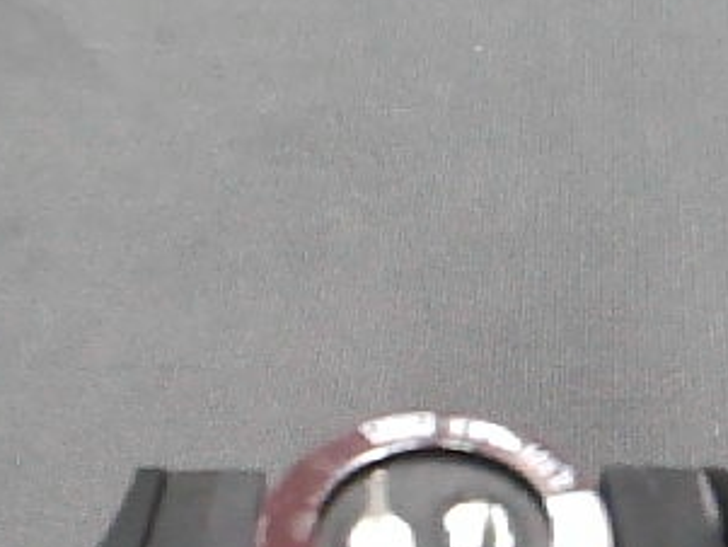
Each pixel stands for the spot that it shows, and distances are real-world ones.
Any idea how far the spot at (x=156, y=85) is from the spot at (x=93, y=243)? 10.1 centimeters or so.
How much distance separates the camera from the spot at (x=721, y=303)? The spot at (x=721, y=303) sits about 50.2 centimeters away.
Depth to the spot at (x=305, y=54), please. Close to 61.1 centimeters.
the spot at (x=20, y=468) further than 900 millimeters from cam No
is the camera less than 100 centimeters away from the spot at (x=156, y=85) Yes
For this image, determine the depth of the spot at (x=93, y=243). Approximately 54.1 centimeters.
